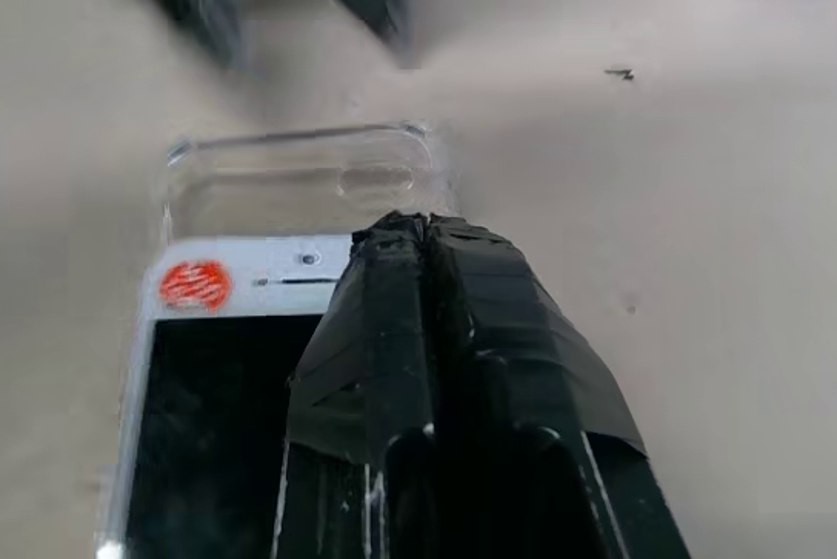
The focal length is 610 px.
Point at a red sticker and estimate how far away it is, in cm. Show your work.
Pixel: (191, 284)
Edges: (160, 285), (230, 285)
Size in the image = 230 - 160 = 70 px
Physical size ≈ 1.3 cm
Distance = focal length × physical size / size in the image = 610 × 1.3 / 70 = 11.3 cm
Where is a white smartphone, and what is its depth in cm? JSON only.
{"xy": [233, 308], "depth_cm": 10.8}
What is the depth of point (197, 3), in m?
0.117
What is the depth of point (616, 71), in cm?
16.1
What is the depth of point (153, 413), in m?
0.097
